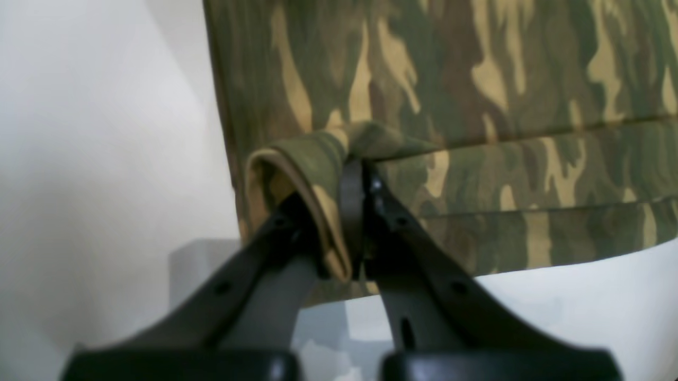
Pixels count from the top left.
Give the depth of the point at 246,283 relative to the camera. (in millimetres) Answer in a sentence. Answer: It's about 64 millimeters away.
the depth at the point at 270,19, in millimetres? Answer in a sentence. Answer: The camera is 145 millimeters from the point at 270,19.
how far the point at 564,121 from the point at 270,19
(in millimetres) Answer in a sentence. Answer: I'd say 173 millimeters.
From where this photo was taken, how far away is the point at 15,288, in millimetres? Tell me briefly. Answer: Approximately 143 millimeters.
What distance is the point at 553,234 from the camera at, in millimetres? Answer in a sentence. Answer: I'd estimate 159 millimeters.
